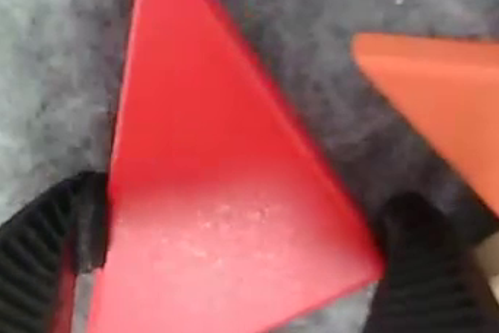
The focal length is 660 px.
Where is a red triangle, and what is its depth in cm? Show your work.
Location: (238, 234)
Edge pixels: (110, 167), (350, 202)
Size in the image = sqrt((350 - 110)^2 + (202 - 167)^2) = 243 px
Physical size: about 4.2 cm
Depth = focal length * physical size / size in the image = 660 * 4.2 / 243 = 11.4 cm
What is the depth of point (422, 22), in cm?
11.5
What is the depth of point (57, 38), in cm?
12.9
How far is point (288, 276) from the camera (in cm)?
11.8
